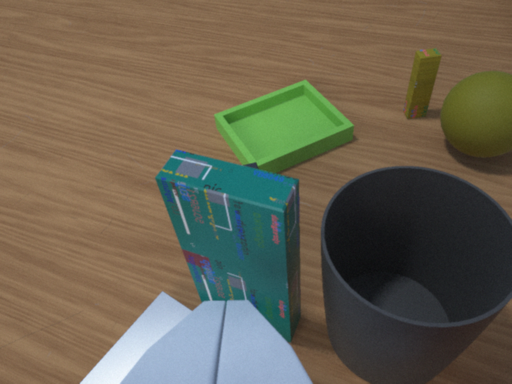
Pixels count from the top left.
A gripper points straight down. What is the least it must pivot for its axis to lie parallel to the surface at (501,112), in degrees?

about 40 deg

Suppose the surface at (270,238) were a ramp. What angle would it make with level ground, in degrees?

about 90 deg

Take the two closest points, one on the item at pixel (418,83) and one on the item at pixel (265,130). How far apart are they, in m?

about 0.050 m

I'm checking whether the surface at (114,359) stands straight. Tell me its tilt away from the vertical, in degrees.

about 90 deg

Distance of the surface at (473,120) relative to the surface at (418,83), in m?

about 0.059 m

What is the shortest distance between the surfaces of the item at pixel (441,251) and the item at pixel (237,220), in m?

about 0.009 m

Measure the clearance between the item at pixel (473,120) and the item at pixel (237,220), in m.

about 0.161 m

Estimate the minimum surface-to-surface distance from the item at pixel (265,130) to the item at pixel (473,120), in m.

about 0.061 m

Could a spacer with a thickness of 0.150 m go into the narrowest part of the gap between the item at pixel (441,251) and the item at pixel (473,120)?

no

